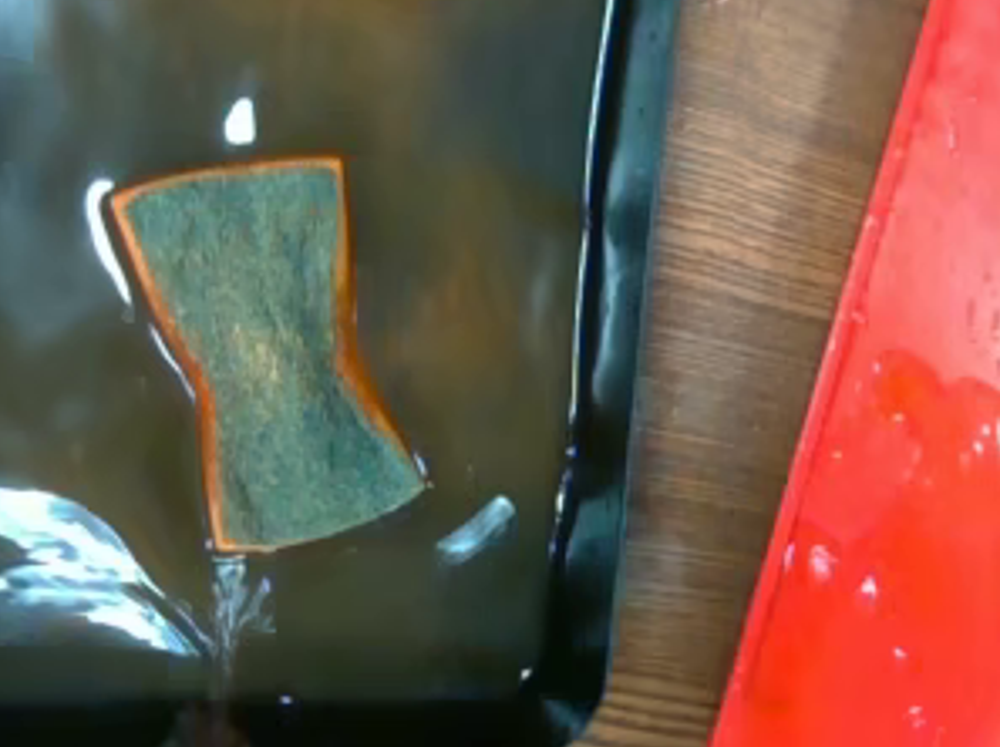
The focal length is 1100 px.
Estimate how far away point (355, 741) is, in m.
0.281
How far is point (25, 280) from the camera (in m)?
0.263
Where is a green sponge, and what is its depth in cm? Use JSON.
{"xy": [234, 233], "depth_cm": 25.3}
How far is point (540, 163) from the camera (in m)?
0.305
